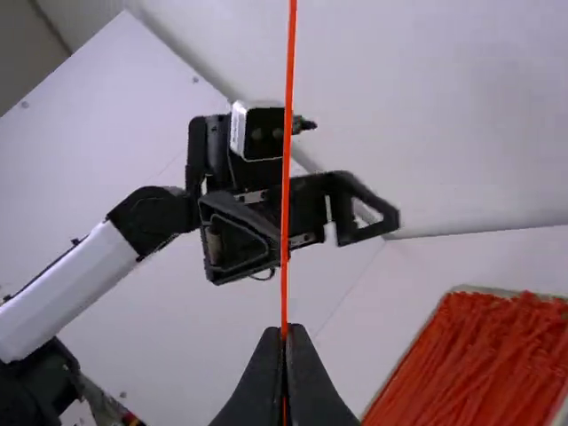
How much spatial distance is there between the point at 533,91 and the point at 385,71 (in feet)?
0.704

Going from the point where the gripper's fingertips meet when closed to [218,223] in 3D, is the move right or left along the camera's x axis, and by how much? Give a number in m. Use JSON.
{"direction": "left", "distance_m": 0.047}

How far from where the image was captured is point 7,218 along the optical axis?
2.764ft

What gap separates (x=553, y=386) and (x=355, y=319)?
50.7cm

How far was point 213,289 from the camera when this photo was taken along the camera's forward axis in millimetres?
921

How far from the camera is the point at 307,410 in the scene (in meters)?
0.055

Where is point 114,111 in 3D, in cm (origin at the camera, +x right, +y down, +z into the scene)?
(-45.2, -28.1, 91.8)

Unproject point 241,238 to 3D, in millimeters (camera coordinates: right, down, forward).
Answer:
(-31, 15, 250)

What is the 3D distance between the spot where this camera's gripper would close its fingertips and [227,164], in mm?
262

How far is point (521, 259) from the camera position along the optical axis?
20.77 inches

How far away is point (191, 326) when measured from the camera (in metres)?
0.899

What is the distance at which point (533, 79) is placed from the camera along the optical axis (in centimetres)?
40.0

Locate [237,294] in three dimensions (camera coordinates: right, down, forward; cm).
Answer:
(-12.8, 20.6, 93.1)

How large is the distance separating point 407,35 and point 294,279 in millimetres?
662

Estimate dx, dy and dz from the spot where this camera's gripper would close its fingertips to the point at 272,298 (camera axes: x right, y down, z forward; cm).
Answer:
(-3.6, 18.7, 85.3)

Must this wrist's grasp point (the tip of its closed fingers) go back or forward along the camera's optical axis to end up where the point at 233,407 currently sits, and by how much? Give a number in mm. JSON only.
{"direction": "back", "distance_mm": 38}

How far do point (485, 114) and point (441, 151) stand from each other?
0.407 feet

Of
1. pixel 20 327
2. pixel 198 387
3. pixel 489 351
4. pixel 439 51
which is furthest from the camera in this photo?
pixel 198 387

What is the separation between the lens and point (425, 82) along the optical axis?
1.688ft

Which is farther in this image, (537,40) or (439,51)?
(439,51)

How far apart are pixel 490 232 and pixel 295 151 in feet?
1.869

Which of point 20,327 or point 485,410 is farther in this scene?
point 485,410

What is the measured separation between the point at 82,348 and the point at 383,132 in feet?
2.822

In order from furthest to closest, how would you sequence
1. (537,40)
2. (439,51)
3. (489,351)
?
(439,51) > (489,351) > (537,40)

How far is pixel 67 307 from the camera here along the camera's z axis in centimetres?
34.6

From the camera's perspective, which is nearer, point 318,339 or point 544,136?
point 544,136

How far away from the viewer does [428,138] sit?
0.604 m
